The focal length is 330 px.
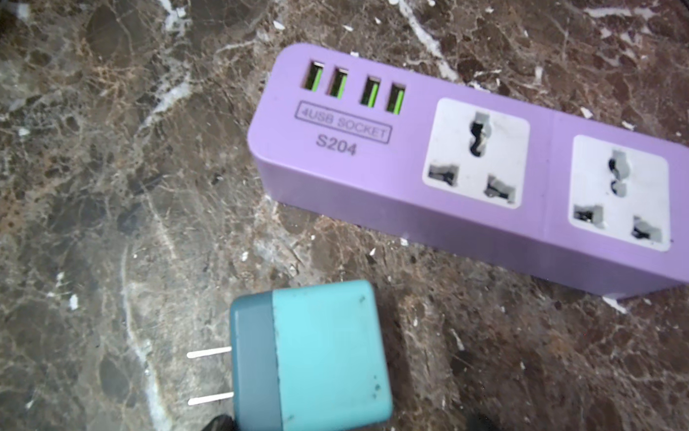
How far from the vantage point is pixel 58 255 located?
0.419ft

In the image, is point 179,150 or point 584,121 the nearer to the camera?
point 584,121

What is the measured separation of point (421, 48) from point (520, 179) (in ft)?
0.30

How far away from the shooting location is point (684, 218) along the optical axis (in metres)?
0.11

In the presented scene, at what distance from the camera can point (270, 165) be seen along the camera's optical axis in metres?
0.11

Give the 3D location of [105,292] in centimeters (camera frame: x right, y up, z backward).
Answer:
(-9.0, -2.7, -12.3)

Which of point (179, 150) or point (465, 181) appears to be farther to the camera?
point (179, 150)

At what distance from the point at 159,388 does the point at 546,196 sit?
0.476 feet

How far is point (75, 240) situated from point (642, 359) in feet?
0.73

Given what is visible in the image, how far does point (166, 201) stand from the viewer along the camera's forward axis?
13.7 cm

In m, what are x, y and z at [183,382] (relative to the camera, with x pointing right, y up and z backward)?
(-0.057, -0.055, -0.113)

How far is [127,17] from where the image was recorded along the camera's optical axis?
171 millimetres

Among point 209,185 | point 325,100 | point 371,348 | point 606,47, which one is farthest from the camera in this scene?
point 606,47

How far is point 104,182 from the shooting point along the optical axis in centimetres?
13.9

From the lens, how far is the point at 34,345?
0.380 feet

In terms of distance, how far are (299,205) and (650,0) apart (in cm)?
22.0

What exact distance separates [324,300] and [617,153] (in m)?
0.11

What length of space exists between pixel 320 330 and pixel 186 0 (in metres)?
0.17

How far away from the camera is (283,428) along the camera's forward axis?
0.09m

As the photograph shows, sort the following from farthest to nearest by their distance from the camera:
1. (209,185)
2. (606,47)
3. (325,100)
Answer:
1. (606,47)
2. (209,185)
3. (325,100)

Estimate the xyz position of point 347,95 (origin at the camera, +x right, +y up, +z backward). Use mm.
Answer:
(1, 39, -120)

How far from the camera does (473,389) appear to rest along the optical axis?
0.12 m
